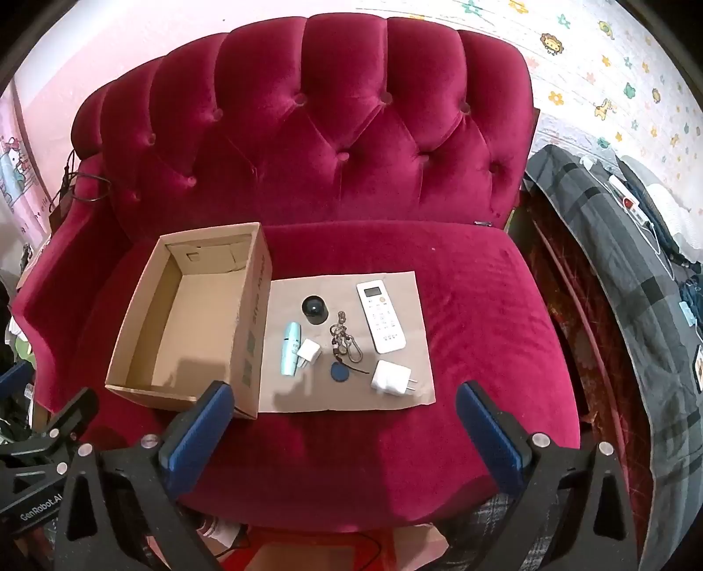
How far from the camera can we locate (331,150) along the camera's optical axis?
492 millimetres

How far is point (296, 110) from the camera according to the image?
1.434ft

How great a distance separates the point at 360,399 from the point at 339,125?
49.9cm

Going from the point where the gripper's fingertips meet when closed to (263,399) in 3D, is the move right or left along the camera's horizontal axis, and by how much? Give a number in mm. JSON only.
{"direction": "left", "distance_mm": 123}

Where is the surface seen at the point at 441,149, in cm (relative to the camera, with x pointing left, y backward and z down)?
(-20.3, -48.4, -32.9)

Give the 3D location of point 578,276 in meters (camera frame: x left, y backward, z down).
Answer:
(-0.615, -0.519, -0.071)

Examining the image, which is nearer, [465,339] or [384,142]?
[465,339]

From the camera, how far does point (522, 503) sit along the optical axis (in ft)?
0.138

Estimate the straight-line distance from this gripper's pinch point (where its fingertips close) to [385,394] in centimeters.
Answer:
27.1

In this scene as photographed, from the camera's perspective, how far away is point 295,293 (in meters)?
0.473

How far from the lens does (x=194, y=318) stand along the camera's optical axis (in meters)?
0.444

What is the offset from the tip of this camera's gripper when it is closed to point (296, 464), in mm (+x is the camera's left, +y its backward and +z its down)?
(70, -189, 183)

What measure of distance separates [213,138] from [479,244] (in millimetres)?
633

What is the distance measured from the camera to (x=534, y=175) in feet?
2.048

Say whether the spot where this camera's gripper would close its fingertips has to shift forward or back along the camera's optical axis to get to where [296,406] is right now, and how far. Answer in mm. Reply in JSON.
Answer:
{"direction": "forward", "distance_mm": 236}

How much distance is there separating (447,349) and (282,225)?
44.6 centimetres

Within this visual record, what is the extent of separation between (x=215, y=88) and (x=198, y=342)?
51.8cm

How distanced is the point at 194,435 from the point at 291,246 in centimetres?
50.6

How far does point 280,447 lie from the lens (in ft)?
1.088

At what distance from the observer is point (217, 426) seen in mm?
89

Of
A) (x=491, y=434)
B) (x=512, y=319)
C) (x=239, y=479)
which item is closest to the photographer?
(x=491, y=434)

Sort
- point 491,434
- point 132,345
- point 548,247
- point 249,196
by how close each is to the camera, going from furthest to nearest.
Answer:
1. point 548,247
2. point 249,196
3. point 132,345
4. point 491,434

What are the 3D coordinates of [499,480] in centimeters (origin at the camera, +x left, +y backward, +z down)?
(-5.1, -6.5, 5.9)

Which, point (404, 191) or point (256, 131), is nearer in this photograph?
point (256, 131)

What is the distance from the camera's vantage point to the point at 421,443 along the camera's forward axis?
0.335 m

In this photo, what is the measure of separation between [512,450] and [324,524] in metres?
0.336
